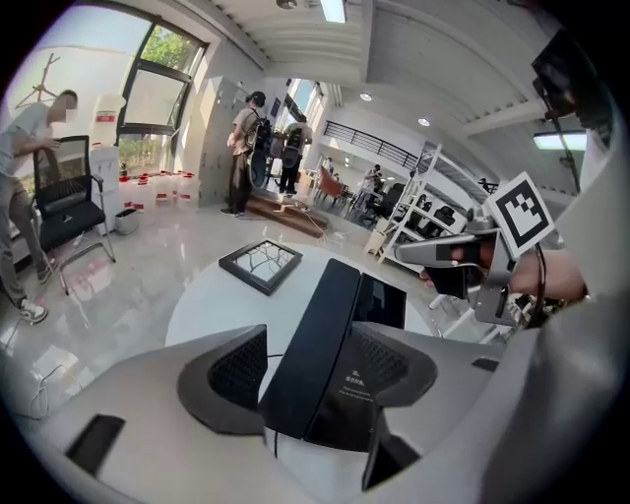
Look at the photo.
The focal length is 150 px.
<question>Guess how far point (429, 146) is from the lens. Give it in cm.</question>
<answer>roughly 475cm</answer>
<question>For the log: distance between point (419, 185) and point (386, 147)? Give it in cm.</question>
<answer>roughly 533cm</answer>
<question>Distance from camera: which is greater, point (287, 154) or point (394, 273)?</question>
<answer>point (287, 154)</answer>
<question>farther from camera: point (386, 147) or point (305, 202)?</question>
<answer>point (386, 147)</answer>
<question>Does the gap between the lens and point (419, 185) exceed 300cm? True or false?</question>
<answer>false</answer>
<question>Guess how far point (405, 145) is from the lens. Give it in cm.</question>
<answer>roughly 502cm</answer>
